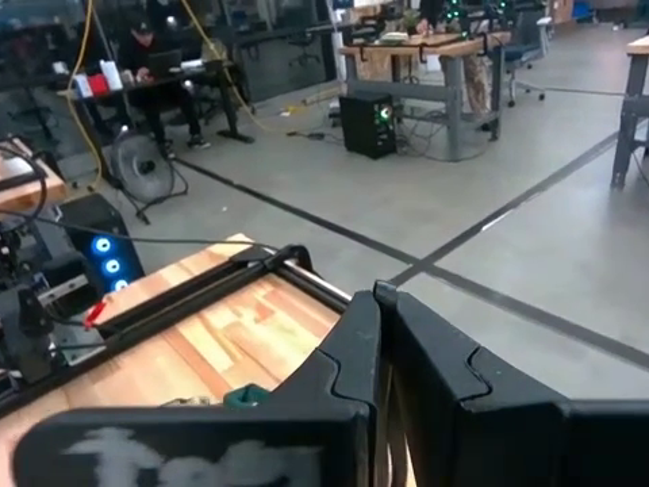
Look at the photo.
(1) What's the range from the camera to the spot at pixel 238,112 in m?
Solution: 5.42 m.
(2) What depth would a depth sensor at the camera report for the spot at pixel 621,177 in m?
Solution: 2.62 m.
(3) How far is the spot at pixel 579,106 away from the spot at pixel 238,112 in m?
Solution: 3.75 m.
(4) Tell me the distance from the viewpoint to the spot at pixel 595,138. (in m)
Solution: 3.35 m.
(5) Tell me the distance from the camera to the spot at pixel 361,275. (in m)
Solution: 2.23 m.
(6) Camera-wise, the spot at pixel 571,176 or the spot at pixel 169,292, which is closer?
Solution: The spot at pixel 169,292.
